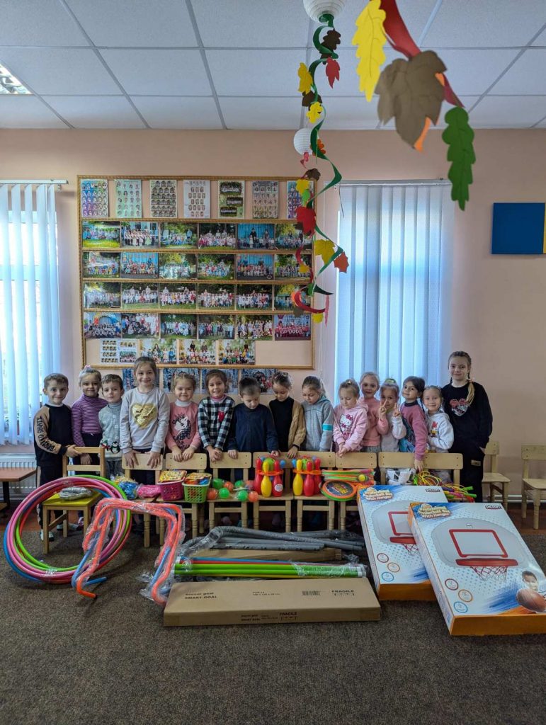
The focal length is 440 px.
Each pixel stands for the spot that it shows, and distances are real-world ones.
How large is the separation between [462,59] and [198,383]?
2.92m

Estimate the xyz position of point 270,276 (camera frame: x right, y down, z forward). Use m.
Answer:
(-0.02, -0.72, 3.71)

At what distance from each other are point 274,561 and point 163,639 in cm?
75

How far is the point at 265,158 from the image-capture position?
12.0 ft

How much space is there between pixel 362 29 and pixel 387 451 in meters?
2.85

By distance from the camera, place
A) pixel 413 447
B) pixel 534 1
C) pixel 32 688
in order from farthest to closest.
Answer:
pixel 413 447, pixel 534 1, pixel 32 688

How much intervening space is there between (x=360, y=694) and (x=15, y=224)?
3963 mm

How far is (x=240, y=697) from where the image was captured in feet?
5.68

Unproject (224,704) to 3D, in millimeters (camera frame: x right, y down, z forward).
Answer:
(-188, 1319, 1696)

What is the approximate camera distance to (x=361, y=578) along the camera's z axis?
2404 millimetres

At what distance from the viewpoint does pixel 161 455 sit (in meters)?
3.20

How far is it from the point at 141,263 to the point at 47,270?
77cm

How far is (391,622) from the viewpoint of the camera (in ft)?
7.14

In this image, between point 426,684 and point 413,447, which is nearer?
point 426,684

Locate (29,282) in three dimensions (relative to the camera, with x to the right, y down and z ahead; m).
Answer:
(-2.04, -0.67, 3.68)

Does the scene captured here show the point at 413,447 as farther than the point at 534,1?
Yes

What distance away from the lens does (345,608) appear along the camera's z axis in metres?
2.16

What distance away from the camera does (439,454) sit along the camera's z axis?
313cm

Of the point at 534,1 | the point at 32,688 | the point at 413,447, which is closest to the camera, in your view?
the point at 32,688

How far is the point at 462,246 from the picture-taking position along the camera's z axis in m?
3.71

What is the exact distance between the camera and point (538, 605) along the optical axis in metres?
2.06

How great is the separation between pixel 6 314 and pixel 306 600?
3242 mm
